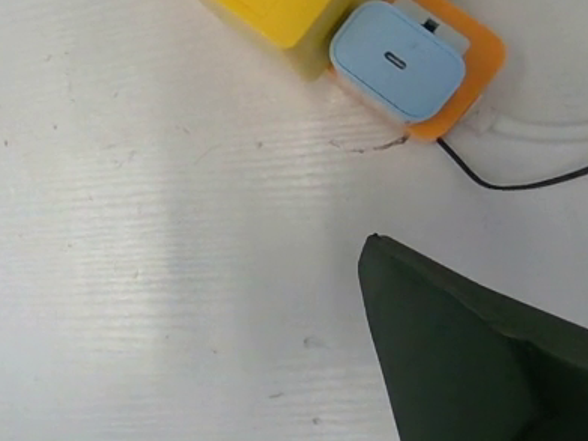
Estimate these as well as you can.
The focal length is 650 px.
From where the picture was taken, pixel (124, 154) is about 0.307 m away.
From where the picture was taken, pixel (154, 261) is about 0.309 m away.
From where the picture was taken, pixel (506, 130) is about 0.291 m away.
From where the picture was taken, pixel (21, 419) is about 0.320 m away.
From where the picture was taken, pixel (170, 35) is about 0.302 m away.
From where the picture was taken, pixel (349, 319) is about 0.302 m away.
